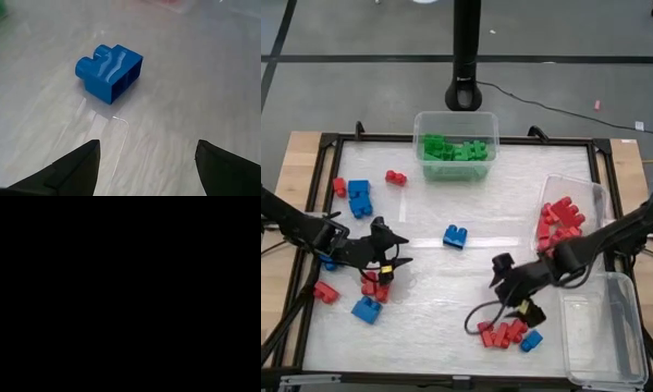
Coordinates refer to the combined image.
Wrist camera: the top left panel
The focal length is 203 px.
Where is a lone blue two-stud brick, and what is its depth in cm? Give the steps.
Location: (109, 70)
Opposite edges: (86, 90), (128, 49)
Size in the image = √((128 − 86)² + (90 − 49)²) = 59 px
True size ≈ 6.8 cm
Distance from the camera = focal length × true size / size in the image = 203 × 6.8 / 59 = 23.4 cm
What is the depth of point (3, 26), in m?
0.293
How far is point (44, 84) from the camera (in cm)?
23.5
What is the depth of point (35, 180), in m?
0.065
